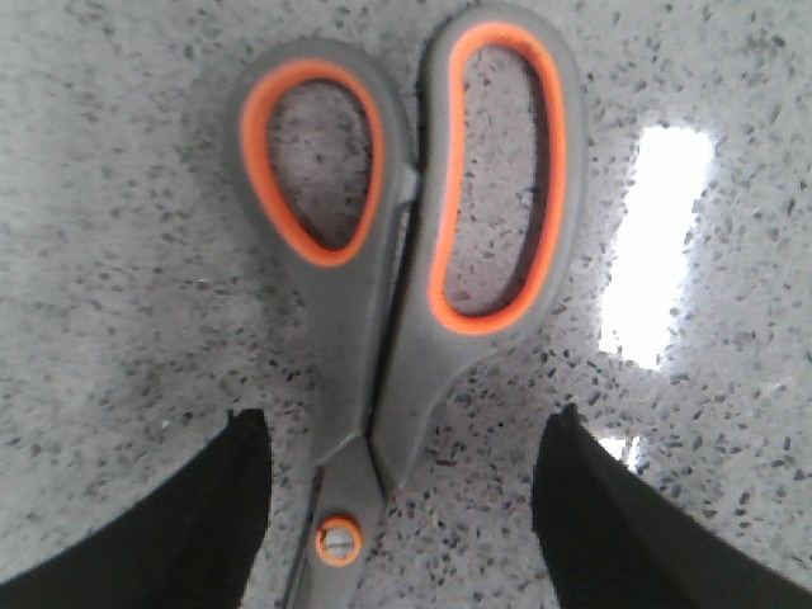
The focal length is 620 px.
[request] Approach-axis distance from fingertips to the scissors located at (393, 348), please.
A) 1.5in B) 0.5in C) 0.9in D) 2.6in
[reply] C
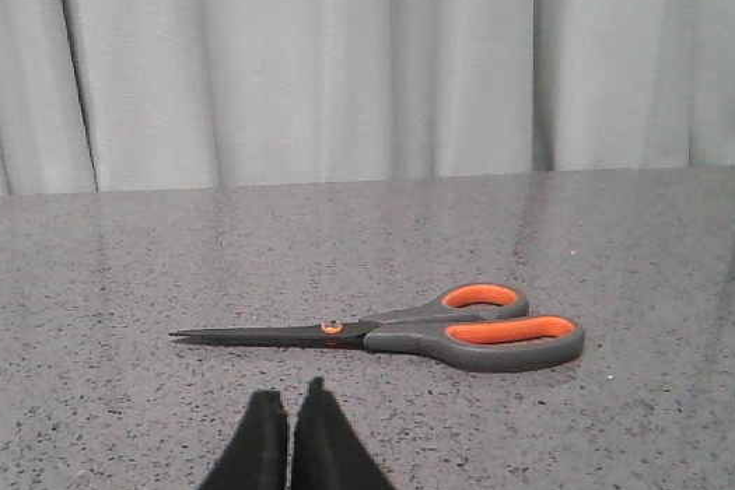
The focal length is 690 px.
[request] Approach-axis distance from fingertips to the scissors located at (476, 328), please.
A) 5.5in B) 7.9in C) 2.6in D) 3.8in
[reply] B
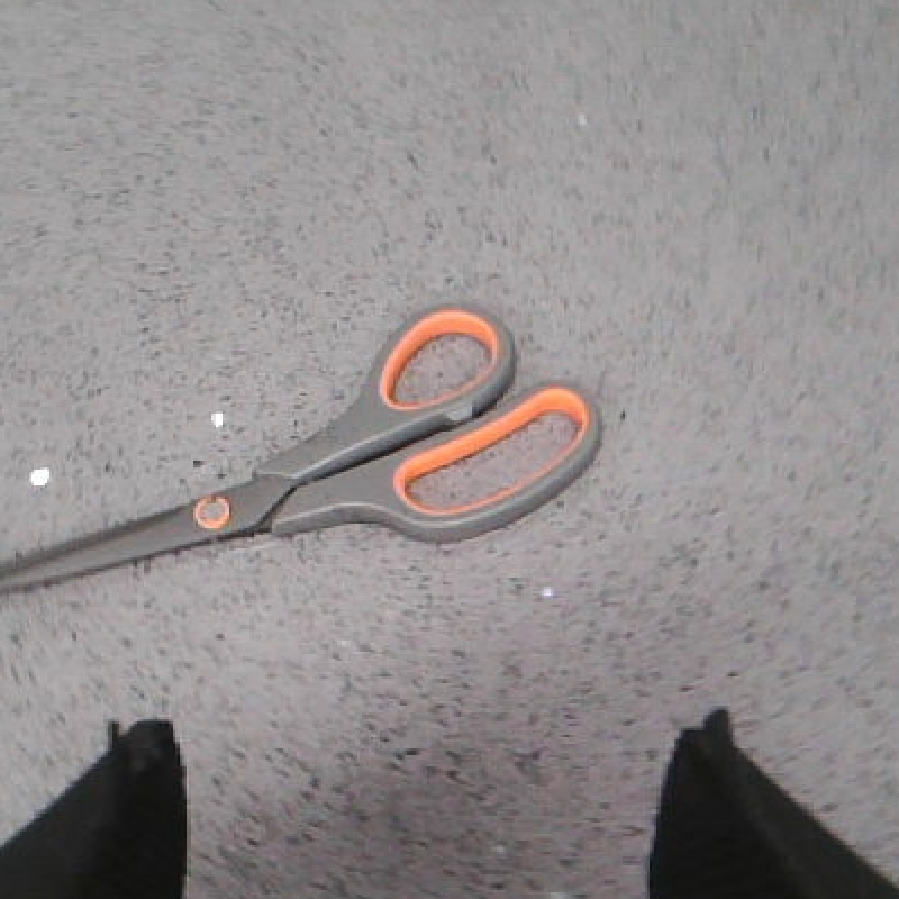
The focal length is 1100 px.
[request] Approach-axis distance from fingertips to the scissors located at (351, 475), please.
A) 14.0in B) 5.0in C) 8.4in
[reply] C
